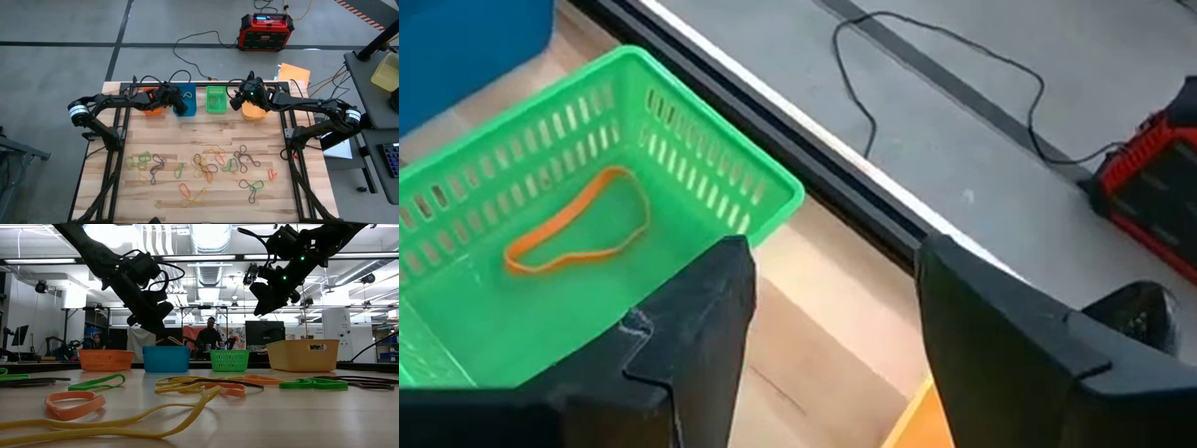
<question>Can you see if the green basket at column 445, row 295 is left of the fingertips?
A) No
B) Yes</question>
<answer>B</answer>
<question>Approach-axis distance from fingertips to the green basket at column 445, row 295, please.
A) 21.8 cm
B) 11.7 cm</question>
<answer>B</answer>
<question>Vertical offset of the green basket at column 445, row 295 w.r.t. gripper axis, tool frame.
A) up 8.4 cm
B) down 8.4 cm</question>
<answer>B</answer>
